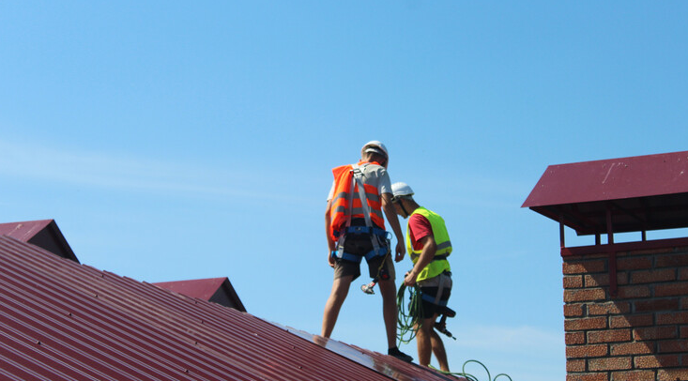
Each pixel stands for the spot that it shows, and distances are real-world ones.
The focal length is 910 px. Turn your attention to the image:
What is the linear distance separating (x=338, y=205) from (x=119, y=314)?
2.10 metres

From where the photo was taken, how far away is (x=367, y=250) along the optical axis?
7276 millimetres

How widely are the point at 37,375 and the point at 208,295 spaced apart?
7121 millimetres

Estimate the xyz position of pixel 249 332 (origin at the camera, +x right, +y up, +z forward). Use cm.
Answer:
(-75, -112, 717)

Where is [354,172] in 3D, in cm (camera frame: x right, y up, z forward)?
(8, 15, 739)

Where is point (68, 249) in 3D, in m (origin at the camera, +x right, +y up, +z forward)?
(-3.00, -0.64, 9.89)

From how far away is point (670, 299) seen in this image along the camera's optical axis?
8336mm

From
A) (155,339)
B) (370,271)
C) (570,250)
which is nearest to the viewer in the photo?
(155,339)

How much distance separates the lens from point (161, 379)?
4454mm

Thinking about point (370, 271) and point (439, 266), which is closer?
point (370, 271)

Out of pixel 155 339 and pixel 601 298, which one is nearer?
pixel 155 339

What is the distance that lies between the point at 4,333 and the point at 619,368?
5927mm

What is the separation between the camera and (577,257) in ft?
28.9

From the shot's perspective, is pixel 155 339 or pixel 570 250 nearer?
pixel 155 339

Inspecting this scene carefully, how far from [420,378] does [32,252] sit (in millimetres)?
3287

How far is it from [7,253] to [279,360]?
2.21 metres

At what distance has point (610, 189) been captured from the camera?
868cm

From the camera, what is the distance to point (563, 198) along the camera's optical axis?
8744 millimetres

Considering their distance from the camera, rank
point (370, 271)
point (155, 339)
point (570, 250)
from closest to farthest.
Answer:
1. point (155, 339)
2. point (370, 271)
3. point (570, 250)

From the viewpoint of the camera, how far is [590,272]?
8.70m

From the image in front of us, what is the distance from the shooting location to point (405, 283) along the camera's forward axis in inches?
347

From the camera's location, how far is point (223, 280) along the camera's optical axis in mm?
11271

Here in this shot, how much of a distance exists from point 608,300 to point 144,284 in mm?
4303
